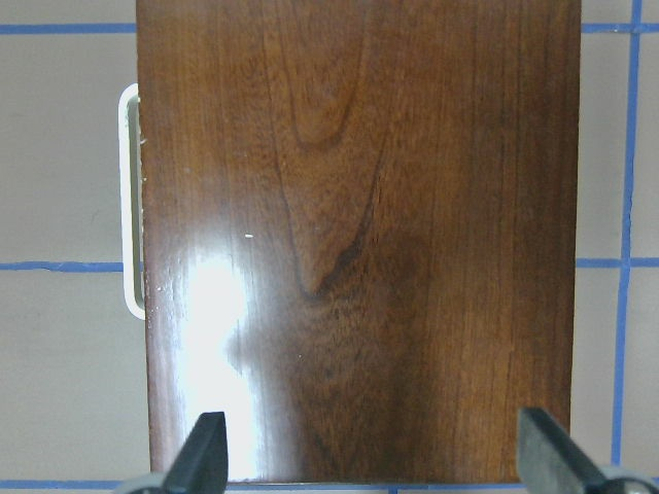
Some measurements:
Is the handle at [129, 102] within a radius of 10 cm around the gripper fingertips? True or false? false
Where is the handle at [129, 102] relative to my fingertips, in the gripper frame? 16.8 cm left / 14.5 cm up / 21.8 cm forward
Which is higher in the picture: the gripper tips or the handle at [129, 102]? the handle at [129, 102]
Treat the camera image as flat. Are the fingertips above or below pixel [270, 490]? above
